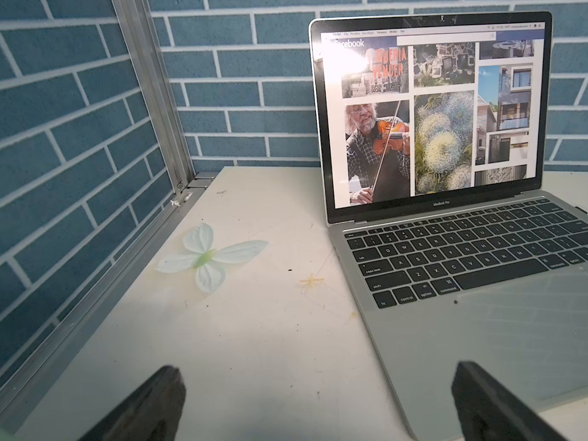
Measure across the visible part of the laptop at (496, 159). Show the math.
Actual size ≈ 34.7 cm
Endpoints: (448, 14), (575, 397)
Size in the image = √((575 - 448)² + (397 - 14)²) = 404 px
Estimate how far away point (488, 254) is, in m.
0.298
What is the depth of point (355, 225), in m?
0.345
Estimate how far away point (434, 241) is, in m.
0.318
